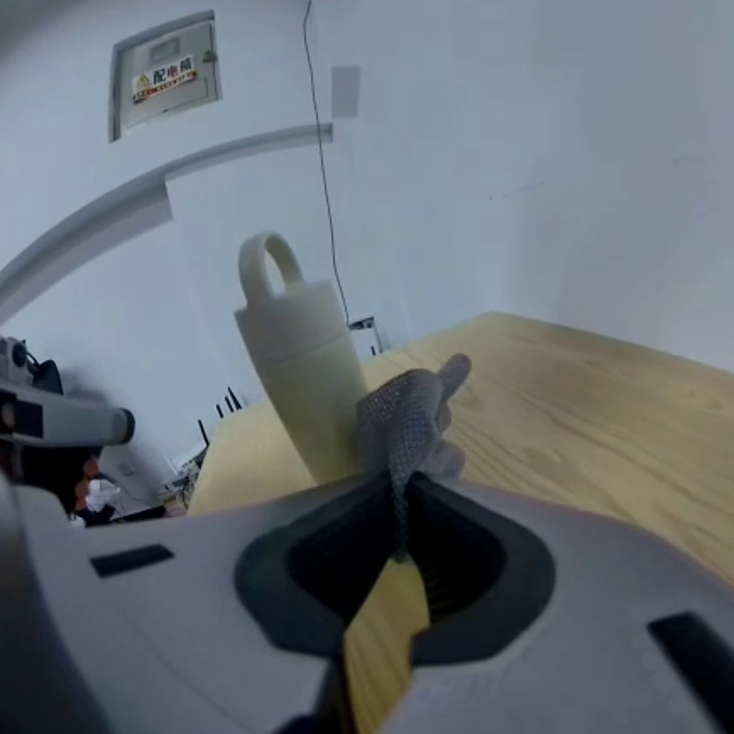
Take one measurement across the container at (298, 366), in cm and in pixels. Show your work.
Real size ≈ 5.4 cm
Opposite edges: (257, 373), (350, 336)
Size in pixels = √((350 − 257)² + (373 − 336)²) = 100 px
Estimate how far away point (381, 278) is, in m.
1.019
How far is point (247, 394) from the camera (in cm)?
98.7
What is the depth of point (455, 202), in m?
0.536
